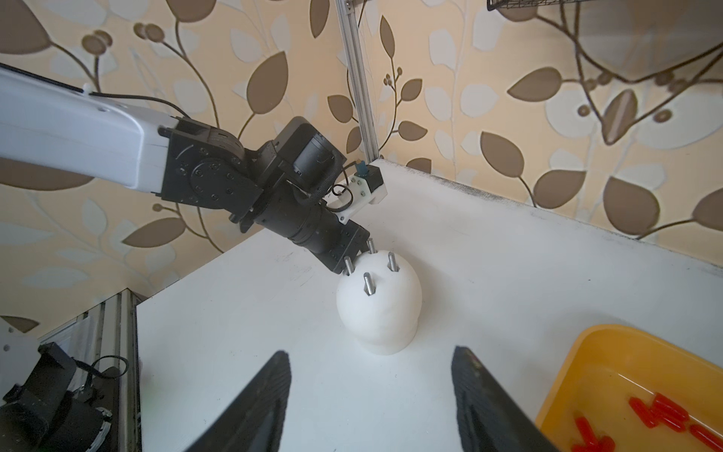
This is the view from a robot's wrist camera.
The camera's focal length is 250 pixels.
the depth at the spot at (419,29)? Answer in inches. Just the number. 20.9
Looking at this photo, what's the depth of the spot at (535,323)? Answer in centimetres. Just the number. 34.5
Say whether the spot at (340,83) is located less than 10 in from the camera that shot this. No.
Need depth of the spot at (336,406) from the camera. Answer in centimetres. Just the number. 32.0
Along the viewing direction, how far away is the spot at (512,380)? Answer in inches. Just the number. 11.9
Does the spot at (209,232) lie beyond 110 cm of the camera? No.
